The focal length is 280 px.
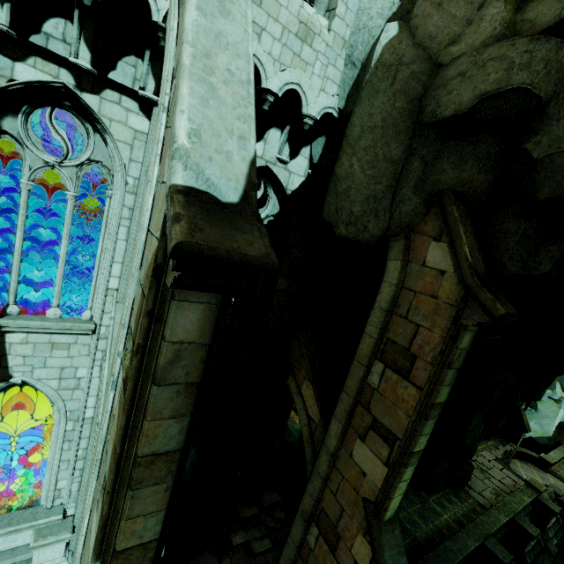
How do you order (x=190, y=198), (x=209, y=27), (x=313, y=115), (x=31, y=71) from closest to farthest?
1. (x=190, y=198)
2. (x=209, y=27)
3. (x=31, y=71)
4. (x=313, y=115)

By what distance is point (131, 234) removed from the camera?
6.96 meters

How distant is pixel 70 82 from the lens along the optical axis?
5.80 metres

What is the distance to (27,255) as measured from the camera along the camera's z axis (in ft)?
41.9

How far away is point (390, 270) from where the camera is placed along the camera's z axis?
7262 millimetres

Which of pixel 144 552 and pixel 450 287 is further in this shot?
pixel 450 287

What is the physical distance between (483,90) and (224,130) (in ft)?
17.8

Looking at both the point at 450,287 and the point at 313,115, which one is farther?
the point at 313,115

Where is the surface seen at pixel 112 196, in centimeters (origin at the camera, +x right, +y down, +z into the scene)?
(-422, -214, 702)

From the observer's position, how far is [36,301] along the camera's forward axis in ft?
44.2

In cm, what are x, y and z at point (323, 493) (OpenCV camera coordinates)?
(121, 611, 812)

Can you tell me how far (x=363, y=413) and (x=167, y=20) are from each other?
951 cm

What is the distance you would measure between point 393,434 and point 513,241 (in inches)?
201

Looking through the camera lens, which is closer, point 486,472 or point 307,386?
point 307,386

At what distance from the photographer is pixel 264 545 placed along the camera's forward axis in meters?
10.6

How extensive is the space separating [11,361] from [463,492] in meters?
22.1

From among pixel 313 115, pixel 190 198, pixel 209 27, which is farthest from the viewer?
pixel 313 115

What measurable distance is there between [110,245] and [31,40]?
405 cm

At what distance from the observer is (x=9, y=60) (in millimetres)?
5305

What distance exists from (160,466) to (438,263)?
634cm

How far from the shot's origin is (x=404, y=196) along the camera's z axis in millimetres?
6738

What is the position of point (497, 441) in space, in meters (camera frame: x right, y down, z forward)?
(17.61, 13.07, 23.05)

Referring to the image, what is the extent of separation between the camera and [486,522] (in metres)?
13.8
